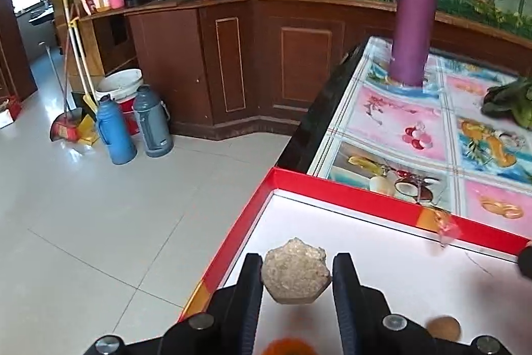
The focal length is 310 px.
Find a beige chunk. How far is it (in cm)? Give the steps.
Position in the image: (294, 271)
Edges: (266, 288), (325, 258)
Apparent span = √((325 - 266)² + (288 - 258)²) = 66 px
Real span ≈ 2.5 cm
Distance = focal length × real span / apparent span = 310 × 2.5 / 66 = 11.7 cm
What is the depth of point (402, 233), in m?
0.24
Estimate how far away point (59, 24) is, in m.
1.33
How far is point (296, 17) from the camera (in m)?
1.20
